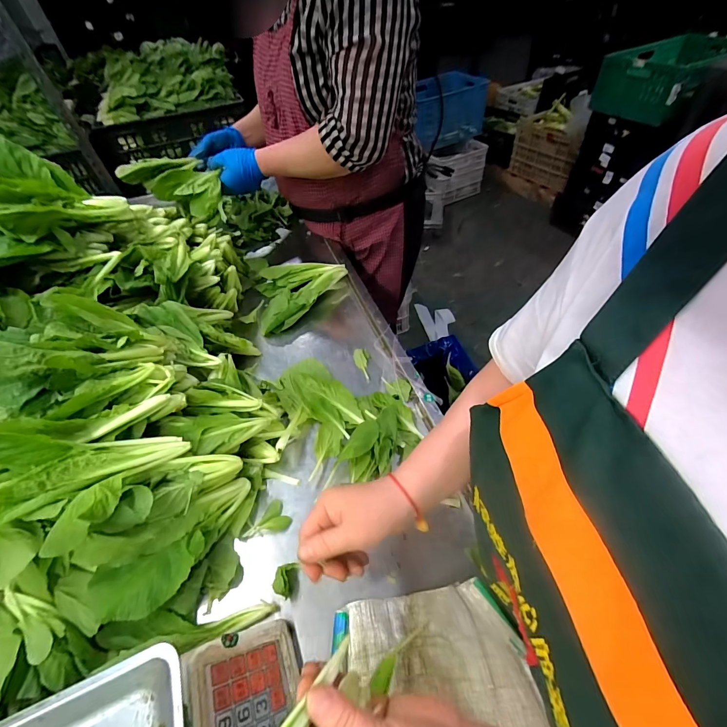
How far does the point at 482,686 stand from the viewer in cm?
33.4

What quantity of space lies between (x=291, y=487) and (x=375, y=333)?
0.315 m

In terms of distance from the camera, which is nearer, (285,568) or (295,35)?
(285,568)

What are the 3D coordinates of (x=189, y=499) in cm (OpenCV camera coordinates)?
(-19.9, 15.6, 40.1)

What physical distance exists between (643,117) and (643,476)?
2.020 m

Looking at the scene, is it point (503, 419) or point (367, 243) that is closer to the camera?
point (503, 419)

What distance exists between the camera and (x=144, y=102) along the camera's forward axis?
3.518 feet

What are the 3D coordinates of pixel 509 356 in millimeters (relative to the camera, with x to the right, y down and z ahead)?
(146, -7, 349)

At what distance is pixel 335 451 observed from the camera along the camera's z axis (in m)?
0.496

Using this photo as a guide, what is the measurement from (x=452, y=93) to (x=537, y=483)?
240.1cm

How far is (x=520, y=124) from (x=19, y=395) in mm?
2832

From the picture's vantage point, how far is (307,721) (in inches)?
8.67

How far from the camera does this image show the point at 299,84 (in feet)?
2.004

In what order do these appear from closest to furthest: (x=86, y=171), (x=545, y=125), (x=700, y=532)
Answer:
(x=700, y=532)
(x=86, y=171)
(x=545, y=125)

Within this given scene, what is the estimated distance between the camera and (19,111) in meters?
1.051

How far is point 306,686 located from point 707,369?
0.985ft

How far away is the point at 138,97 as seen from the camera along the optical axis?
107.3cm

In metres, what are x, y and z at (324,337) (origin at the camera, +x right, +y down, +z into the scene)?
(-0.075, -0.050, 0.664)

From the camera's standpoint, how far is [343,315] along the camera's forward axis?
721 mm

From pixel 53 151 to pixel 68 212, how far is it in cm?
80.8

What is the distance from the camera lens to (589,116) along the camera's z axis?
178.0 cm

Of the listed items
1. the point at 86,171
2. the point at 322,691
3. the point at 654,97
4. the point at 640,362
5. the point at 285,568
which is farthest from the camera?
the point at 654,97
